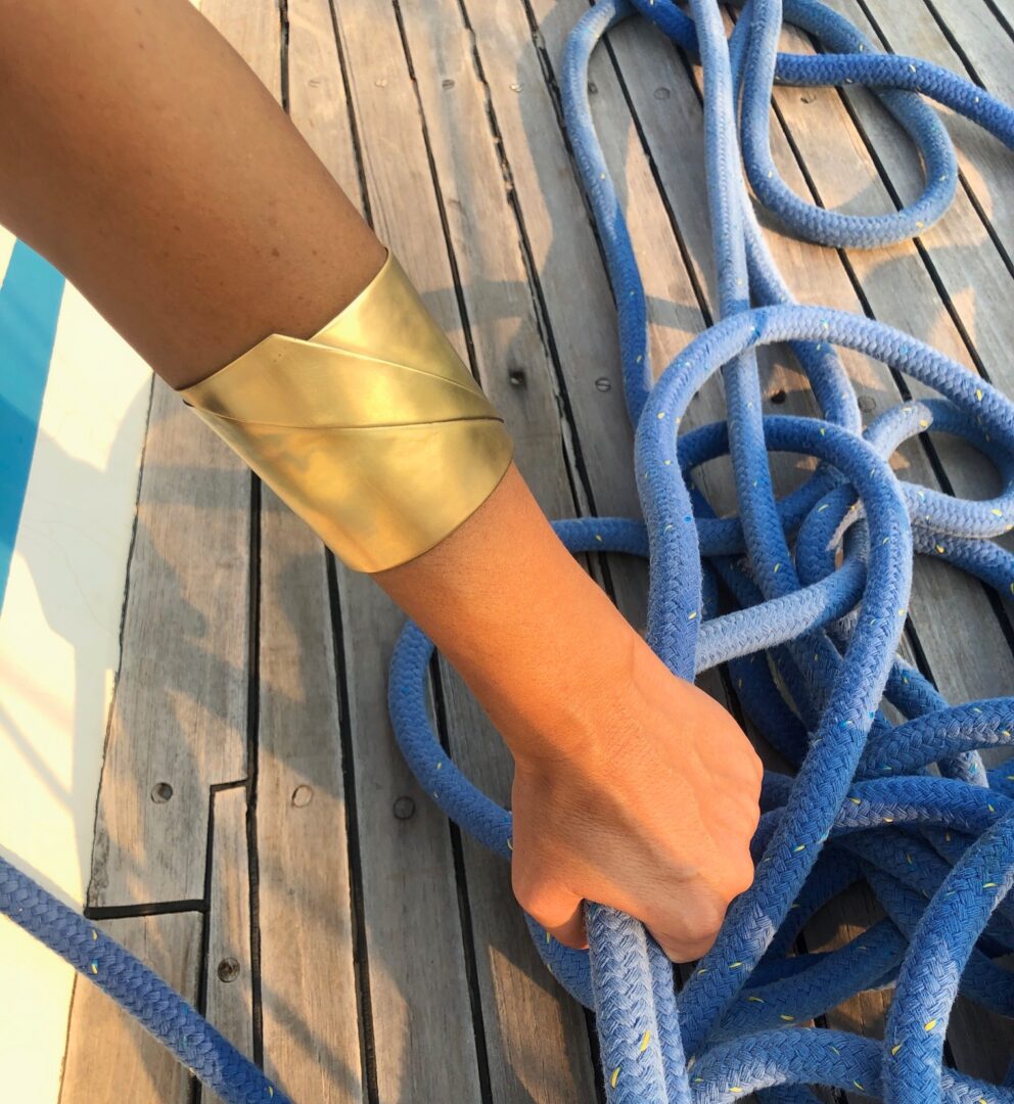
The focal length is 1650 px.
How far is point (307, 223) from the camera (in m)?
0.479
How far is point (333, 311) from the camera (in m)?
0.489
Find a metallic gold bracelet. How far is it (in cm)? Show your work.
Location: (363, 425)
Opposite edges: (237, 359), (489, 495)
Apparent span = √((489 - 237)² + (495 - 359)²) = 286 px
Real span ≈ 8.8 cm
Distance from the camera = focal length · real span / apparent span = 1650 · 8.8 / 286 = 50.8 cm
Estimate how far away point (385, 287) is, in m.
0.504
